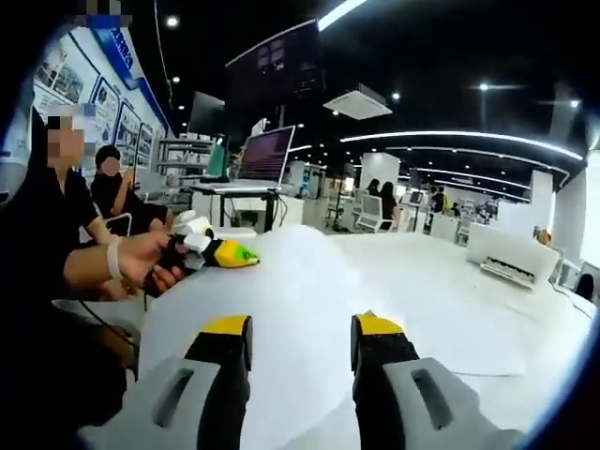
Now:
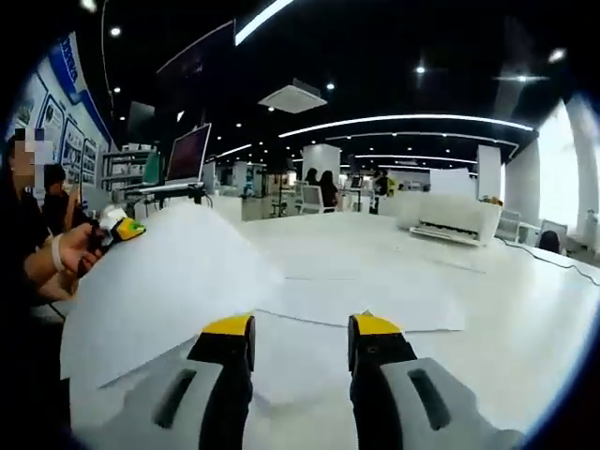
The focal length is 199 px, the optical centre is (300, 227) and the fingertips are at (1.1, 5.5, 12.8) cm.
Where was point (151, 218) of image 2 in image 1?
[246, 233]
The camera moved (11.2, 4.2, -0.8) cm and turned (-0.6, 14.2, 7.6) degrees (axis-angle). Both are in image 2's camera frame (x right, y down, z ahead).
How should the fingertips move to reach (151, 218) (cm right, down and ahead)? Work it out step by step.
Match in image 1: (246, 233)
Lens distortion: too large to triangulate
Depth by eye ~ 23.5 cm
Right of the camera ~ -22.3 cm
Down from the camera ~ -1.3 cm
From the fingertips = (right, down, depth) - fingertips = (-22.3, -1.3, 23.5) - (1.1, 5.5, 12.8) = (-23.4, -6.8, 10.7) cm
Would the fingertips close on that exact spot? no
